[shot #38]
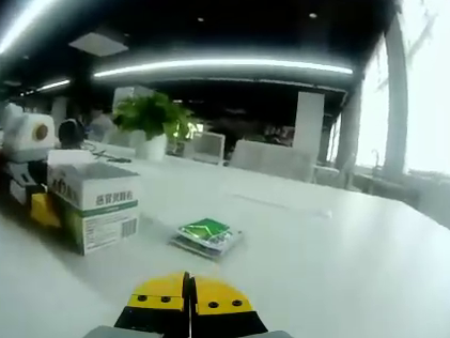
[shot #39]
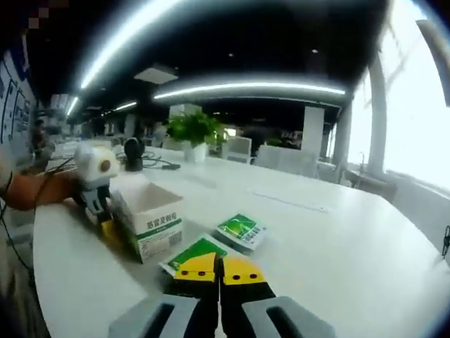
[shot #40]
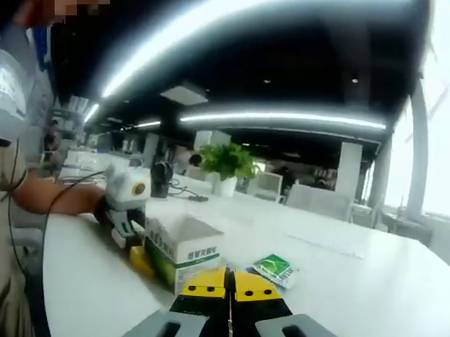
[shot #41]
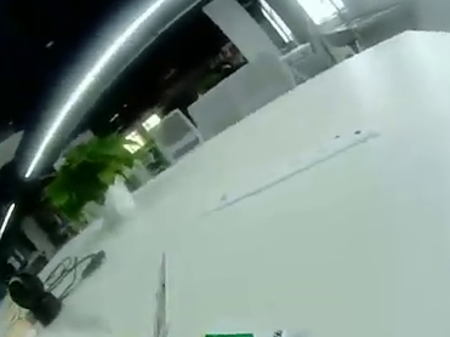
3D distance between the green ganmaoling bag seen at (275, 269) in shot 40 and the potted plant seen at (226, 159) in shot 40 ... 0.772 m
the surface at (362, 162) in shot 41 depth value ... 0.260 m
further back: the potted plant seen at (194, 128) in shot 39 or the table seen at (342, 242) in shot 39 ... The potted plant
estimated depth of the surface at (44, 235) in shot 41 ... 4.085 m
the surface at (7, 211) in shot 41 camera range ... 3.774 m
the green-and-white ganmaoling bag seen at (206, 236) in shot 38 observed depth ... 0.252 m
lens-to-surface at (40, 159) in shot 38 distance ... 0.242 m
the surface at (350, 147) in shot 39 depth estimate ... 2.992 m
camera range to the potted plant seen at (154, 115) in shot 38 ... 0.908 m
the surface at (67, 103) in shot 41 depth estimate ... 3.450 m
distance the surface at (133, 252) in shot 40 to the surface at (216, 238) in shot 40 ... 0.122 m
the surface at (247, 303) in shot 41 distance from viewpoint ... 0.190 m
